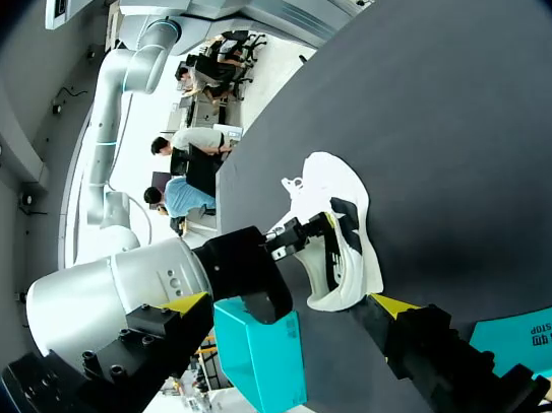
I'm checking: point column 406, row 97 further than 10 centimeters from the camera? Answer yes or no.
yes
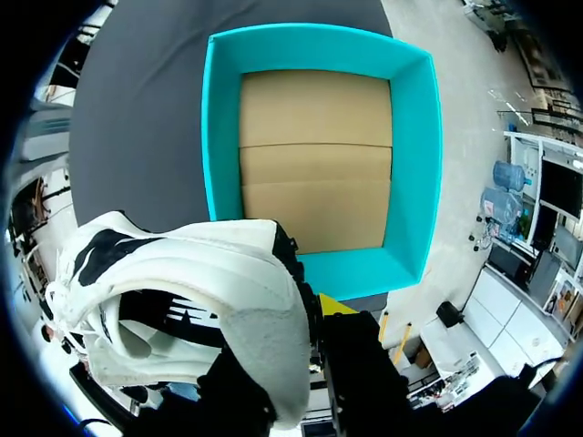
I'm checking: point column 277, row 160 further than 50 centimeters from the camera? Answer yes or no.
no
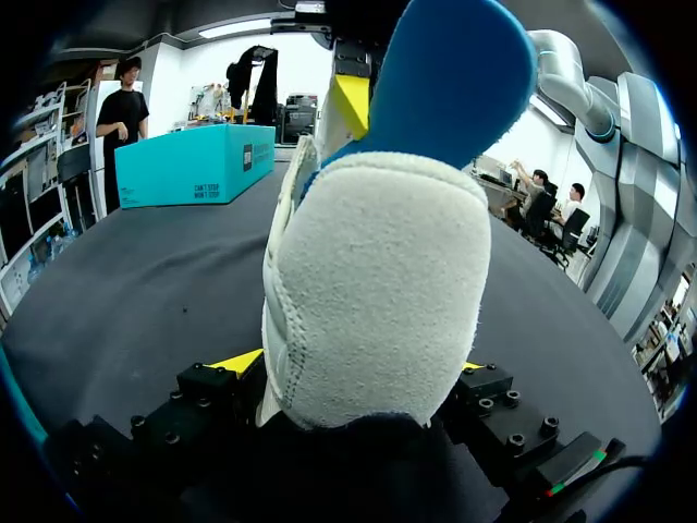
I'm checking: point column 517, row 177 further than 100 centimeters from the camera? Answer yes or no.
yes
